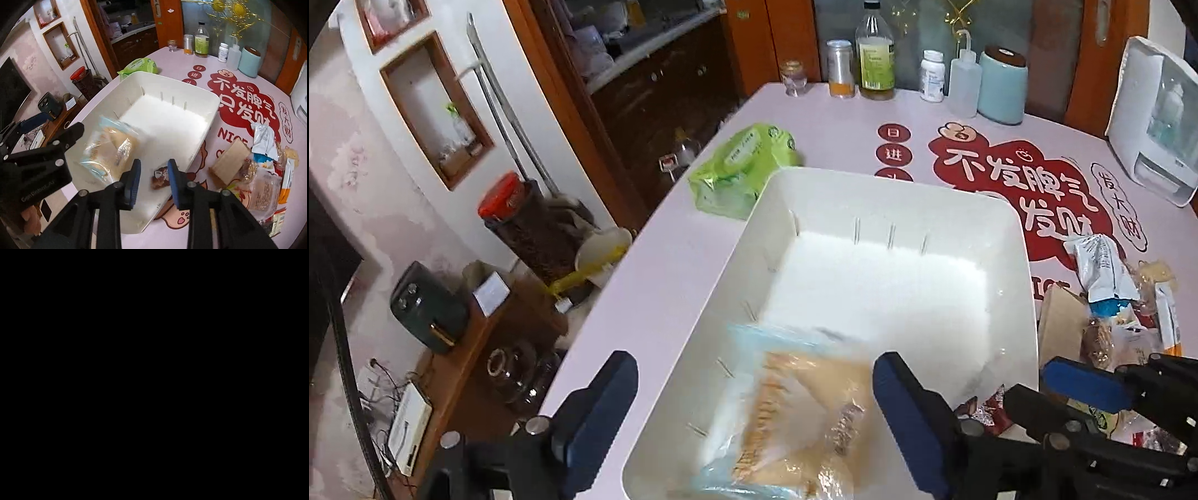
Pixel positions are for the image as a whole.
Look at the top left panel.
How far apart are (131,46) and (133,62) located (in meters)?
1.146

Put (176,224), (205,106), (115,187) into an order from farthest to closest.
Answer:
(205,106) → (176,224) → (115,187)

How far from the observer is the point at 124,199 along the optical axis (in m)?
0.066

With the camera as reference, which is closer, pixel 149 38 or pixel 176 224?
pixel 176 224

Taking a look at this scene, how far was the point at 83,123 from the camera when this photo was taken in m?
0.241

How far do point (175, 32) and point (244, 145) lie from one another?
2.212 feet

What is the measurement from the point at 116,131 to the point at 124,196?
0.196 meters

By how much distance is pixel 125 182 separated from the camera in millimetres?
80

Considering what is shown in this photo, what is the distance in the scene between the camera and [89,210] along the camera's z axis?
2.02 inches

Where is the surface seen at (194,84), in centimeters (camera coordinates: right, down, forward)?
(14.1, -16.5, 36.8)

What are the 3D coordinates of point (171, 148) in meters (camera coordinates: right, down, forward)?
(0.039, 0.039, 0.264)

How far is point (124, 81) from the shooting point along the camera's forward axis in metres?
0.289

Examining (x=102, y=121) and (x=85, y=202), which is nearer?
(x=85, y=202)

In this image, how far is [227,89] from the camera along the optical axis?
340 mm

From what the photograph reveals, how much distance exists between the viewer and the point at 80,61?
1.046 meters

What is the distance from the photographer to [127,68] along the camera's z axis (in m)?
0.374

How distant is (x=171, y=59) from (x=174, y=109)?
1.115 ft
